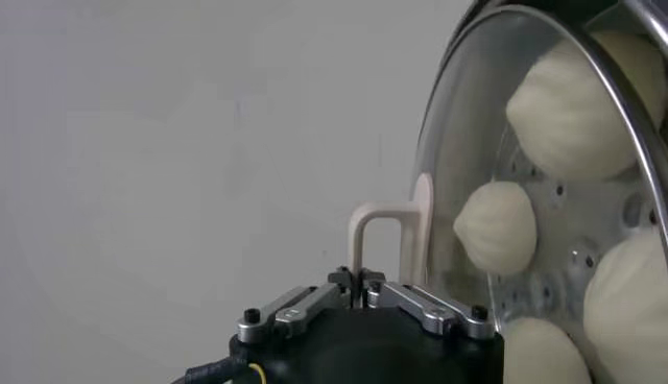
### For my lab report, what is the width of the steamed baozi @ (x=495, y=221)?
I'd say 5.9cm.

